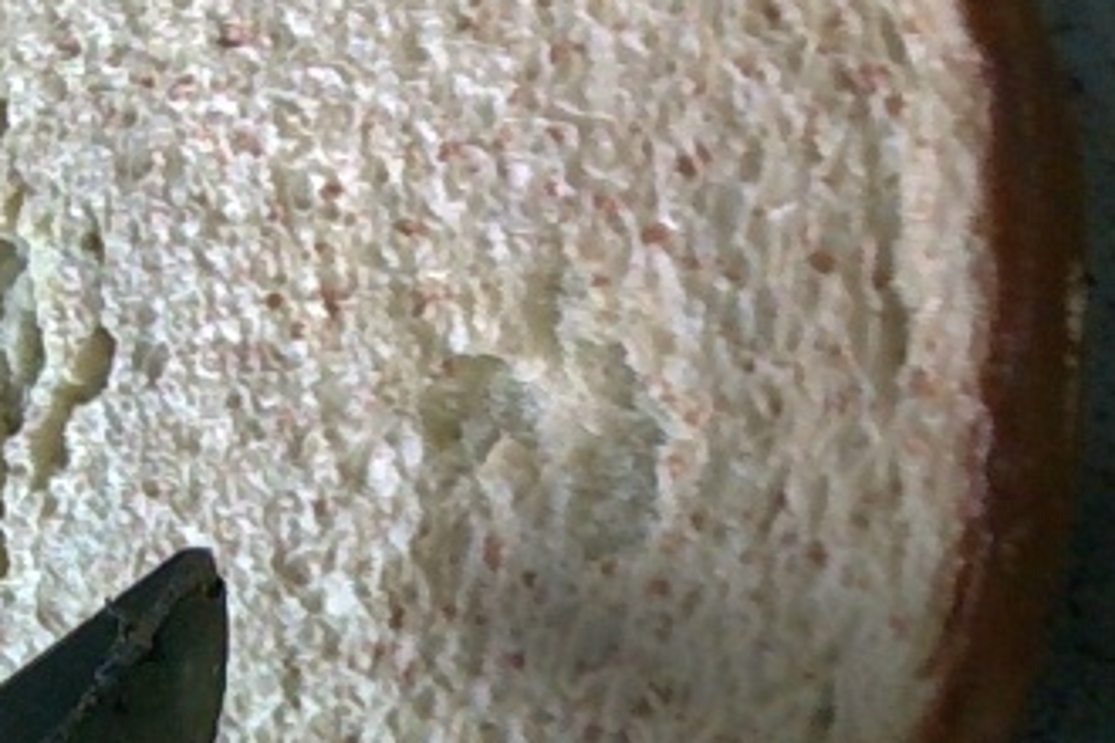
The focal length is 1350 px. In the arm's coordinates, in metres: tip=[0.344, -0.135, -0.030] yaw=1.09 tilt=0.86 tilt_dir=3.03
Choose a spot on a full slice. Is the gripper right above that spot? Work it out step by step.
Full slice: pixel (437, 376)
Going straight down, the gripper lands at: (777, 594)
Gap right in the image: about -0.027 m
Gap up in the image: about 0.017 m
Image right, in the arm's axes = (cos(yaw), sin(yaw)) = (cos(1.09), sin(1.09)) = (0.462, 0.887)
Image up, in the arm's axes = (-sin(yaw), cos(yaw)) = (-0.887, 0.462)
Move = gap right * image right + gap up * image up = -0.027 * (0.462, 0.887) + 0.017 * (-0.887, 0.462) = (-0.028, -0.016) m
Target = tip + move = (0.344, -0.135) + (-0.028, -0.016) = (0.316, -0.151) m
Distance to move = sqrt((-0.028)^2 + (-0.016)^2) = 0.032 m
Lined up (within 0.02 m)? 0.032 >= 0.02, so no
